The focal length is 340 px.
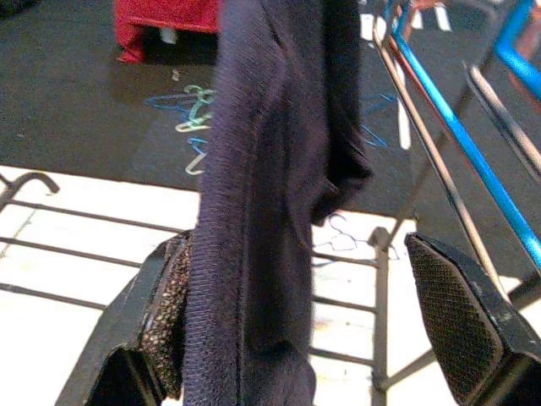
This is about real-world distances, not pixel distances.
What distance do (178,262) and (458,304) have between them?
67 millimetres

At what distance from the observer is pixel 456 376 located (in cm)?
8.0

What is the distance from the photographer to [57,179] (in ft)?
3.427

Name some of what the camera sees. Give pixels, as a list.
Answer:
- cloth (270, 194)

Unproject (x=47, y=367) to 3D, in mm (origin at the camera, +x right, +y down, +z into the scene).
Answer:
(-480, 358, 747)

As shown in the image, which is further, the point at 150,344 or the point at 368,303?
the point at 368,303

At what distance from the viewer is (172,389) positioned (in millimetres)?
73

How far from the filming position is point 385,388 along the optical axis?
698 mm

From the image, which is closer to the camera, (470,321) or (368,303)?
(470,321)

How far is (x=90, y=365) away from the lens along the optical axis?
64 millimetres

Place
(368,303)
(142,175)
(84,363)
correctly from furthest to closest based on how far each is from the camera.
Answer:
(142,175), (368,303), (84,363)

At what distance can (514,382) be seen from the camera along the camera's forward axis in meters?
0.069

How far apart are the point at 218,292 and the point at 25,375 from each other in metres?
0.904

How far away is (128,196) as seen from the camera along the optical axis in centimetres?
100.1

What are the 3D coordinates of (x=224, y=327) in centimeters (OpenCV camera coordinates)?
(-1.1, 2.9, 8.0)

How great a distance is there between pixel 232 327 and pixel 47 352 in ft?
2.918

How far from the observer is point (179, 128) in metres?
1.152
